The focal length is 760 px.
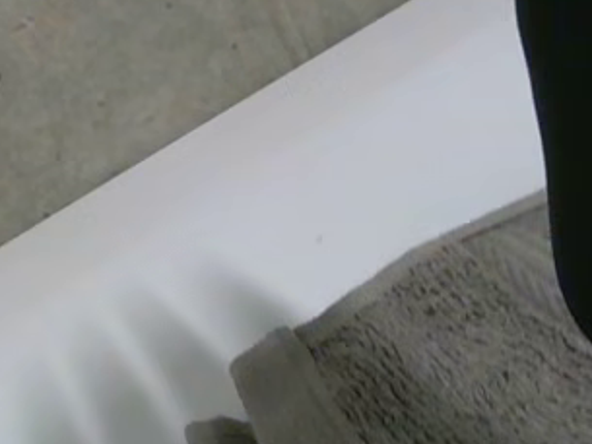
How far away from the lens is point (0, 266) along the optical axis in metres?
0.474

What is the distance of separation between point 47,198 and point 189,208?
0.476 ft

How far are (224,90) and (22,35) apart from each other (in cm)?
15.1

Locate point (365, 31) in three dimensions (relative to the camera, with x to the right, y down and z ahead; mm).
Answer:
(53, -147, 592)

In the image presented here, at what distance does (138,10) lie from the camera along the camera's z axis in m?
0.528

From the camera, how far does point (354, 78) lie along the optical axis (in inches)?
19.99

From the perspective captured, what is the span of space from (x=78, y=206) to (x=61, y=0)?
0.464 feet

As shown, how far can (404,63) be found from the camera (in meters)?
0.493

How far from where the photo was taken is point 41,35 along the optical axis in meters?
0.502

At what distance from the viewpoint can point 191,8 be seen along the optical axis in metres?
0.544

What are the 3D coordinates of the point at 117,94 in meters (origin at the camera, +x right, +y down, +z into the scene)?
(-0.127, -0.092, 0.532)

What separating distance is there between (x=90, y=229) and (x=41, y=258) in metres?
0.035

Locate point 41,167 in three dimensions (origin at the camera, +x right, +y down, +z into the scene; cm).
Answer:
(-17.8, -3.8, 51.8)

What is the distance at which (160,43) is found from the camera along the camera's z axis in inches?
21.21

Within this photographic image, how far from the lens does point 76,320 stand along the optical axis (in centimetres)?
36.9

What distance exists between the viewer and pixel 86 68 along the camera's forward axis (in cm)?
52.0

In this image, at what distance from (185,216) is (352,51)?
0.210 meters
